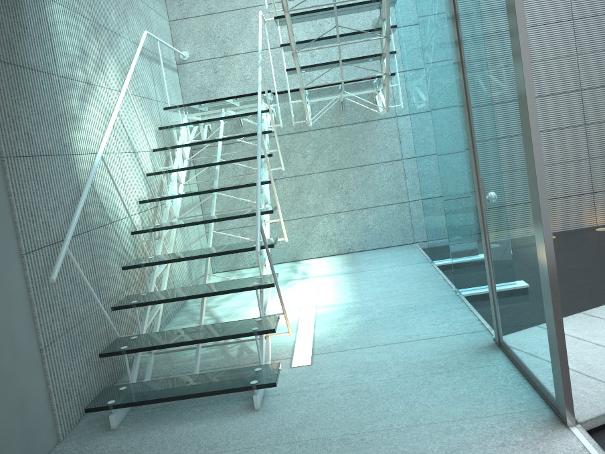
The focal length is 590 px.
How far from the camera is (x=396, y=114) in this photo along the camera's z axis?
5.41 metres

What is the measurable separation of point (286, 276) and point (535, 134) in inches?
135

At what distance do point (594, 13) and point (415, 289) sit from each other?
313 cm

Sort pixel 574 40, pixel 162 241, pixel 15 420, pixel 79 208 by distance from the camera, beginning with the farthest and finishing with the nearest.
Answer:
pixel 574 40
pixel 162 241
pixel 79 208
pixel 15 420

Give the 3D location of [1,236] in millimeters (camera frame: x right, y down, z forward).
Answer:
(-1178, 35, 2330)

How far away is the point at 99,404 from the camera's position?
259 centimetres

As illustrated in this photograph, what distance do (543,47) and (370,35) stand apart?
1.90 meters

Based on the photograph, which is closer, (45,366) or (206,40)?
(45,366)

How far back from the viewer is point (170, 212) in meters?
4.64

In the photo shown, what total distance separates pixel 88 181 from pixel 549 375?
7.37 ft

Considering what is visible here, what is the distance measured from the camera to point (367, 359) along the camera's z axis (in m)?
2.92

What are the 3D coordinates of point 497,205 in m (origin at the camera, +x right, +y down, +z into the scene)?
(0.81, -0.09, 2.45)

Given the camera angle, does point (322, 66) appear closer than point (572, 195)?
Yes

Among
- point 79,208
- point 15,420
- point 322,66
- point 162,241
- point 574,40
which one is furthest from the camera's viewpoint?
point 574,40

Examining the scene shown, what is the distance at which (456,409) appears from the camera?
89.2 inches

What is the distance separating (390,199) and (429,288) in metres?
1.75

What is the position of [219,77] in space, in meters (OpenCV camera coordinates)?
(-0.78, -1.41, 5.52)

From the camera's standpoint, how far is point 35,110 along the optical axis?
8.89 feet

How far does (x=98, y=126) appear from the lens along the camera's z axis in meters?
3.44

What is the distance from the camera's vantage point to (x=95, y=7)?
3.64 metres

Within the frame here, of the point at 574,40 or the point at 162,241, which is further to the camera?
the point at 574,40

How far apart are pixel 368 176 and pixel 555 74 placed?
6.19ft

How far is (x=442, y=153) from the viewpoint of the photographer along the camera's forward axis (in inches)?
138
